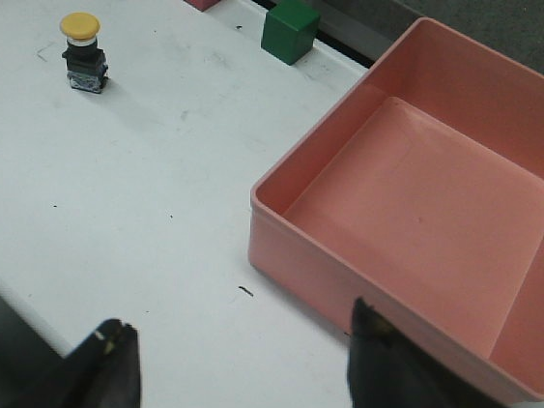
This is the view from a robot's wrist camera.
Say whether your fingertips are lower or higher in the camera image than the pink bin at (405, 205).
lower
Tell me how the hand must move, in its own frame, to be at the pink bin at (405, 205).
17.3 centimetres right, 8.7 centimetres down, 36.9 centimetres forward
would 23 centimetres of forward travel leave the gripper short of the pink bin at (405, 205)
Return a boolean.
true
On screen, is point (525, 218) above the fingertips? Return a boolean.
true
